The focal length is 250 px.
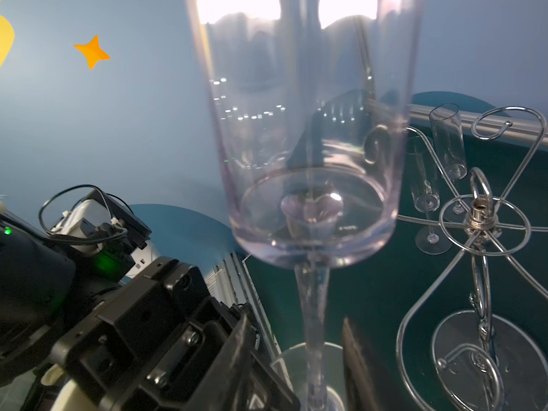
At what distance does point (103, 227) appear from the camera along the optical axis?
7.70 inches

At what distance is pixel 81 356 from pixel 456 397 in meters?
0.461

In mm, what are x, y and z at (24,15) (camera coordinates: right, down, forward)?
(-475, -339, 481)

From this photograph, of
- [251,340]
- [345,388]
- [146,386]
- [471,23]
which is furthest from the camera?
[471,23]

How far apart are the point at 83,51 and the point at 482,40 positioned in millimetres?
851

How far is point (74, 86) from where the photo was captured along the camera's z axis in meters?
0.549

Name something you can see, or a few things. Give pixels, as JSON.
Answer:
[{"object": "stem", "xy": [312, 311]}]

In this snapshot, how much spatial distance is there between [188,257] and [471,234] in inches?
30.77

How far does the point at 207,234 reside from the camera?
814 mm

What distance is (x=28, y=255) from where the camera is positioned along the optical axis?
0.145 meters

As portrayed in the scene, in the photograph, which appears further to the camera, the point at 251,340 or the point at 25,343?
the point at 25,343

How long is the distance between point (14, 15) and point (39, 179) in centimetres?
30.7

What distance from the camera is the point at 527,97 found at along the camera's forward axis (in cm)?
46.9

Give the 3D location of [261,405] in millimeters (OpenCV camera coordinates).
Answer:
(-5, 91, 127)

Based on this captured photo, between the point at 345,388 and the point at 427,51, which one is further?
the point at 427,51

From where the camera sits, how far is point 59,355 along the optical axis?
0.124m

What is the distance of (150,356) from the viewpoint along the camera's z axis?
0.464ft

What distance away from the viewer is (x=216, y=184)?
754 millimetres
